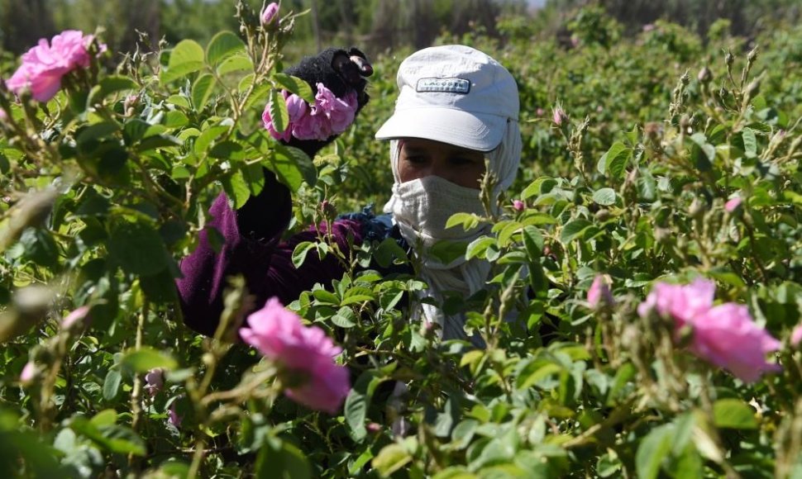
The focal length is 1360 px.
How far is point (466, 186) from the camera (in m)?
2.062
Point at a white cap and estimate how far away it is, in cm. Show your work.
Position in the image: (452, 99)
Edges: (396, 101), (517, 97)
Size in pixels = √((517 − 396)² + (101 − 97)²) = 121 px
True size ≈ 18.7 cm
Depth = focal length × true size / size in pixels = 1360 × 18.7 / 121 = 210.2 cm
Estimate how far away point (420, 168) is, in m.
2.080
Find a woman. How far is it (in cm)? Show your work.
Position in the image: (421, 199)
Edges: (185, 318), (517, 95)
Size in pixels = √((517 − 185)² + (318 − 95)²) = 400 px
True size ≈ 60.5 cm
Depth = focal length × true size / size in pixels = 1360 × 60.5 / 400 = 205.7 cm
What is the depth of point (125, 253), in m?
1.438
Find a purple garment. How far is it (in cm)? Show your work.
Position in the image: (255, 257)
Edges: (179, 291), (355, 220)
Size in pixels = √((355 − 179)² + (291 − 220)²) = 190 px
True size ≈ 27.2 cm
Depth = focal length × true size / size in pixels = 1360 × 27.2 / 190 = 194.7 cm
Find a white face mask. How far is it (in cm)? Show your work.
Position in the image: (432, 210)
Edges: (384, 207), (484, 212)
Size in pixels = √((484 − 384)² + (212 − 207)²) = 100 px
True size ≈ 15.1 cm
Depth = focal length × true size / size in pixels = 1360 × 15.1 / 100 = 205.4 cm
